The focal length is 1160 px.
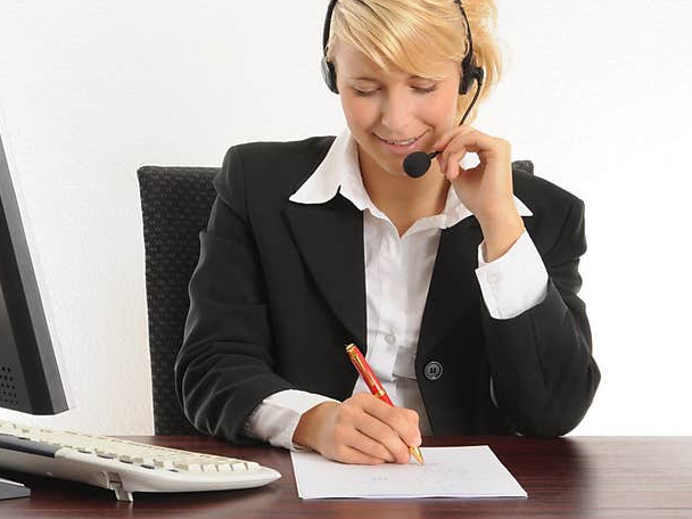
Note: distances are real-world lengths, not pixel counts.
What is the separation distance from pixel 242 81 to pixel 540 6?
1.96ft

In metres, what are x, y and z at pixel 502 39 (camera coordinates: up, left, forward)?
(0.43, -0.30, 2.26)

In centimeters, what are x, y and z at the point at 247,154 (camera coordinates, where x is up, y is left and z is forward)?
(15, 14, 165)

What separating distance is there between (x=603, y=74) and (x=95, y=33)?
39.3 inches

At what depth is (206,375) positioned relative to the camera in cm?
140

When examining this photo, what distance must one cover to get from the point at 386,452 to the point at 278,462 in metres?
0.11

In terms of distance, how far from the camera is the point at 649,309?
2.38m

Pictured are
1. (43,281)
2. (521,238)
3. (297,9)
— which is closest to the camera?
(43,281)

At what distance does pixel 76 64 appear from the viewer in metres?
2.24

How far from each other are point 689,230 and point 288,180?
1068 mm

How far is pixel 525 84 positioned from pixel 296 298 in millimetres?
943

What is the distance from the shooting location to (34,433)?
1.08 meters

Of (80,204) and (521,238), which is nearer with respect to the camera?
(521,238)

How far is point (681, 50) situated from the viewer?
7.59 feet

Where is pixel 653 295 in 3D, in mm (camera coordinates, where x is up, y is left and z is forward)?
(-72, -620, 2377)

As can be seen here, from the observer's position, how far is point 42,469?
1.01m

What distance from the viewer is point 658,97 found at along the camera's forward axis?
2.32 m

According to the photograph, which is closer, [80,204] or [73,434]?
[73,434]

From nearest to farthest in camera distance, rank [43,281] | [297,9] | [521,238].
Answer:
[43,281] → [521,238] → [297,9]

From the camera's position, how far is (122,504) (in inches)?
37.7

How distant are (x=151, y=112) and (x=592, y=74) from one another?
87 cm

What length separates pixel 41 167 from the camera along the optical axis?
89.1 inches

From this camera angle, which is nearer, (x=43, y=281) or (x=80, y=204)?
(x=43, y=281)
